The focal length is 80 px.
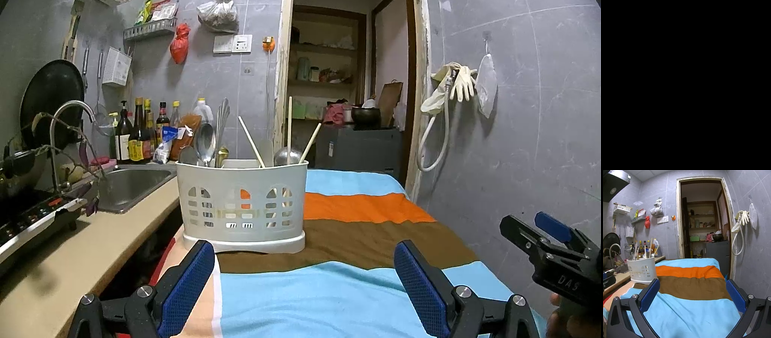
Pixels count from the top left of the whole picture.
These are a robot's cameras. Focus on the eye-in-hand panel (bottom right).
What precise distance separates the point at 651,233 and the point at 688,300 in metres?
1.086

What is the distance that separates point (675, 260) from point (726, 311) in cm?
59.6

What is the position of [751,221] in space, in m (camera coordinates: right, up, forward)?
(0.590, 0.307, 0.506)

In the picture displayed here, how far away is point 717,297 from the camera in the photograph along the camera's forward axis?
0.220 metres

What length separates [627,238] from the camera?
36.52 inches

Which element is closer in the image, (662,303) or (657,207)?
(662,303)

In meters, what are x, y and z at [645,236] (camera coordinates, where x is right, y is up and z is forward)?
(-0.648, 0.266, 1.089)

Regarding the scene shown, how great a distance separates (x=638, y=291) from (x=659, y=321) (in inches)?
7.43

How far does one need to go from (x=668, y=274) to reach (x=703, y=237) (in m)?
1.963

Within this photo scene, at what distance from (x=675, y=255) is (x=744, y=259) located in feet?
3.021

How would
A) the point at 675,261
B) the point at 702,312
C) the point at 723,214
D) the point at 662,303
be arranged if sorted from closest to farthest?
the point at 702,312 → the point at 662,303 → the point at 675,261 → the point at 723,214

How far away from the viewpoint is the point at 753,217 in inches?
18.48

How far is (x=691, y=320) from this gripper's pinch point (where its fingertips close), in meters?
0.121

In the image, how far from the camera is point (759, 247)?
50.5 centimetres

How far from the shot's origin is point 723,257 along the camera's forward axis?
131.6cm

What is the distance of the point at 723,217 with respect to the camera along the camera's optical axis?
165.6cm

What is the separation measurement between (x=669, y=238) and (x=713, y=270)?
770 mm

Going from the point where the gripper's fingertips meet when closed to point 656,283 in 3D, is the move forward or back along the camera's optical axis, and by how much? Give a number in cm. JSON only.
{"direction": "back", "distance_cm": 2.8}

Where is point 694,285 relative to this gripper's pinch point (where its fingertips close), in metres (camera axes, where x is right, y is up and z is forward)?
(0.020, -0.090, 0.187)

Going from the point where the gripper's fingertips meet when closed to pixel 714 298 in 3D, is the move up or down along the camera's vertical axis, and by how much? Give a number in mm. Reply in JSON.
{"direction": "down", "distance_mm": 105}

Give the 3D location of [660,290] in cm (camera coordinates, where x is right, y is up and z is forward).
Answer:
(-10.6, -14.1, 27.9)

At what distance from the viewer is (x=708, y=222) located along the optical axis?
2.161 m

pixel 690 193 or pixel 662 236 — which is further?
pixel 690 193

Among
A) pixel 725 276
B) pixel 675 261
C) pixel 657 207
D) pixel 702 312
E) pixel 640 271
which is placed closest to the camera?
pixel 702 312

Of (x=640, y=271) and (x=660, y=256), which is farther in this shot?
(x=660, y=256)

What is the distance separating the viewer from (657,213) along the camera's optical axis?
92.1 cm

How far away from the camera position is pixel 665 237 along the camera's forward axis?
104.3 cm
